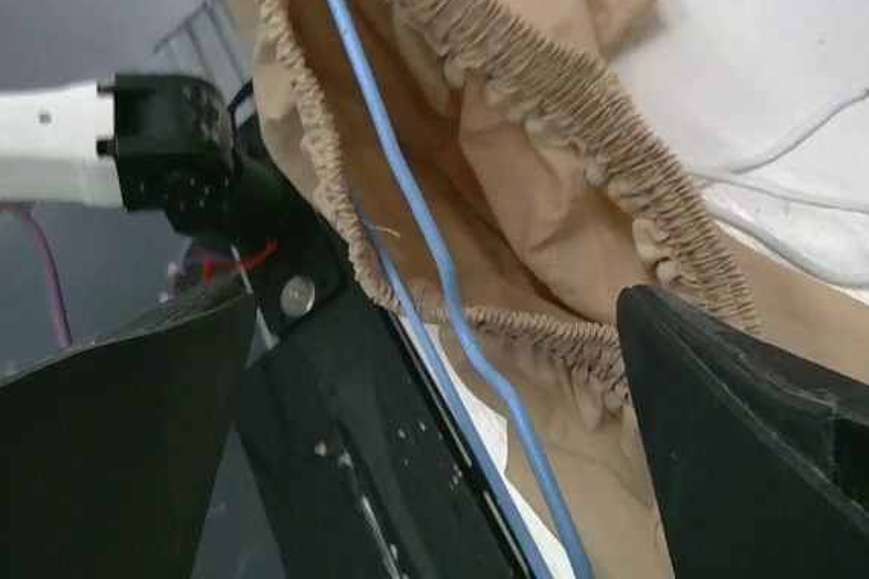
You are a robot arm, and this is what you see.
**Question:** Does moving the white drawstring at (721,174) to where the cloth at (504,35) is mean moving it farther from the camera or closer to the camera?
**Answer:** Closer.

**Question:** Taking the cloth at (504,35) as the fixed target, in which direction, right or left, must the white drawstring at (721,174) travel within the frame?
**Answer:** Left.

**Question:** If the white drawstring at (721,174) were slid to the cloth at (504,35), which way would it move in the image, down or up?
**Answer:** Up.

